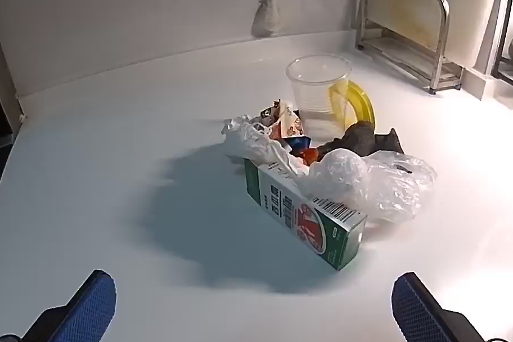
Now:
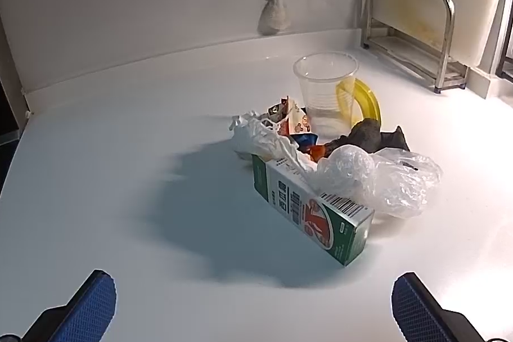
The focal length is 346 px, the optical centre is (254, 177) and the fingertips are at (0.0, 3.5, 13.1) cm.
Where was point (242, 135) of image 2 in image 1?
[233, 139]
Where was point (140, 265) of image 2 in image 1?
[134, 270]
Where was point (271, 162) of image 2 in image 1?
[263, 167]
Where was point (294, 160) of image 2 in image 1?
[286, 165]
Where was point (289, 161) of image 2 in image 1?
[281, 166]
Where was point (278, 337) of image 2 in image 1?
[271, 341]
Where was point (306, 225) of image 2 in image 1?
[299, 229]
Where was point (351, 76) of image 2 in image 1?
[344, 79]
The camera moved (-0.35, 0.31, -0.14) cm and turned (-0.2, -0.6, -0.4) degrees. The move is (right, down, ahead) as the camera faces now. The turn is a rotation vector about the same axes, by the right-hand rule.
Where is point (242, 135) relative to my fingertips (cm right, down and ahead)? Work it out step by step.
Match in image 1: (233, 139)
Lens distortion: small
Without the rotation = (233, 139) rotated by (0.2, 0.6, 0.4) degrees = (237, 138)
Shift in x = 237 - 242 = -5 px, too small to triangulate
Depth by eye ≈ 30.6 cm
Right of the camera = (x - centre x) · depth / focal length = (242 - 254) · 30.6 / 346 = -1.1 cm
Down from the camera = (y - centre y) · depth / focal length = (135 - 177) · 30.6 / 346 = -3.7 cm
From the fingertips = (right, down, depth) - fingertips = (-1.1, -3.7, 30.6) - (0.0, 3.5, 13.1) = (-1.1, -7.2, 17.5) cm
Would closing now pinch that exact spot? no
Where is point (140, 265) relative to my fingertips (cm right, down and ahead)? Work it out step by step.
Match in image 1: (134, 270)
Lens distortion: too large to triangulate
Depth by eye ≈ 27.6 cm
Right of the camera ≈ -9.7 cm
Down from the camera ≈ 7.5 cm
From the fingertips = (right, down, depth) - fingertips = (-9.7, 7.5, 27.6) - (0.0, 3.5, 13.1) = (-9.7, 4.0, 14.5) cm
Would closing now pinch that exact spot? no
